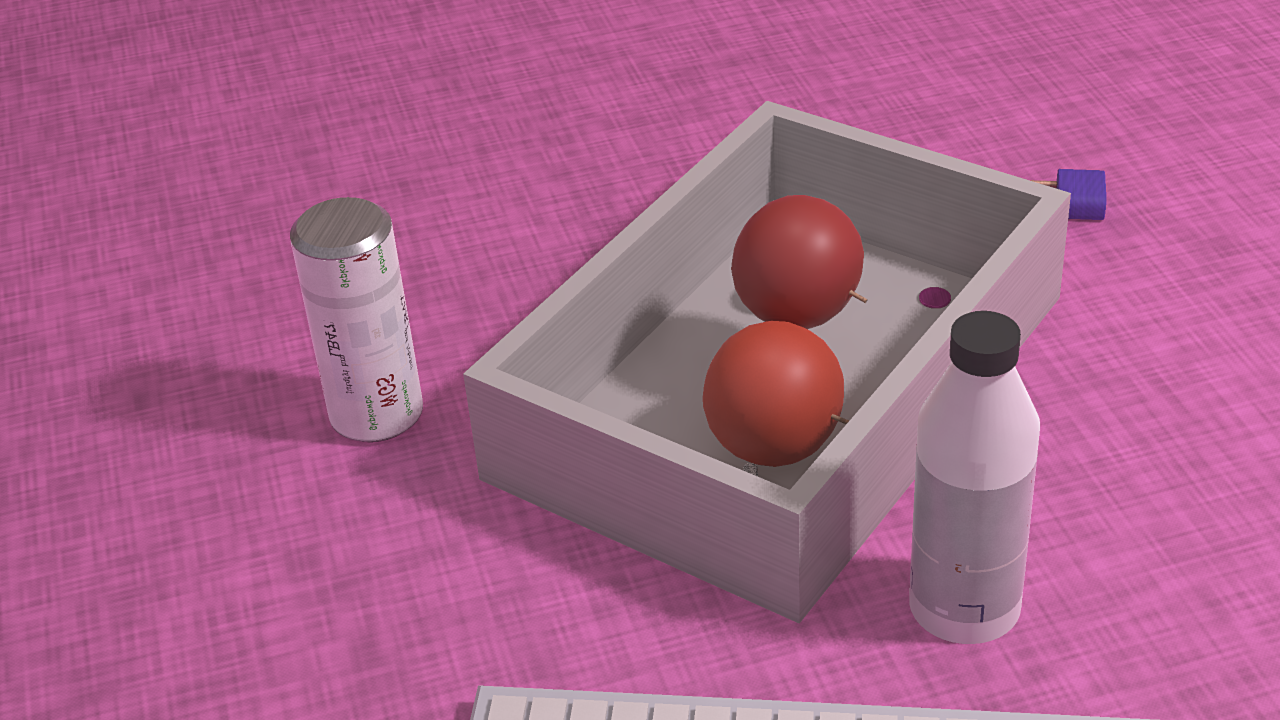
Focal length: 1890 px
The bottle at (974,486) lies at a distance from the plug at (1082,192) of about 376 mm.
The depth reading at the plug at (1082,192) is 1163 mm.
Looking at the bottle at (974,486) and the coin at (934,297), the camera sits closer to the bottle.
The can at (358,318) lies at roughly 988 mm from the camera.
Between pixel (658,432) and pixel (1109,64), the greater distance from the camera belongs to pixel (1109,64).
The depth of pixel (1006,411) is 830 mm.
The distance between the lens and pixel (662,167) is 1241 mm.
